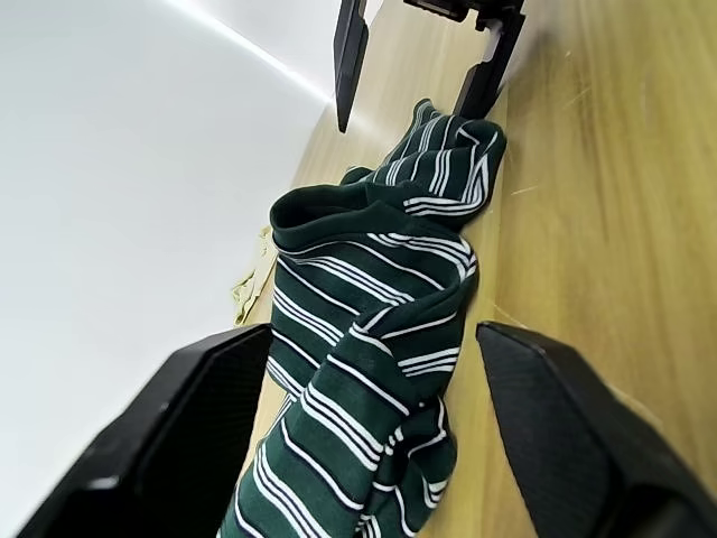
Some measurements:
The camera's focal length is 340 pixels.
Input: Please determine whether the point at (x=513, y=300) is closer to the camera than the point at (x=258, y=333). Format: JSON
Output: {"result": false}
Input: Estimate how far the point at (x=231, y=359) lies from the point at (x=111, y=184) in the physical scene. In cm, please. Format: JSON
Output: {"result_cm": 72.9}
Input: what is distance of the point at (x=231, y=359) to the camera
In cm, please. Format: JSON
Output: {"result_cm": 7.6}
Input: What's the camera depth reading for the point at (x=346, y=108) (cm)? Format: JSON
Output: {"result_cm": 22.5}
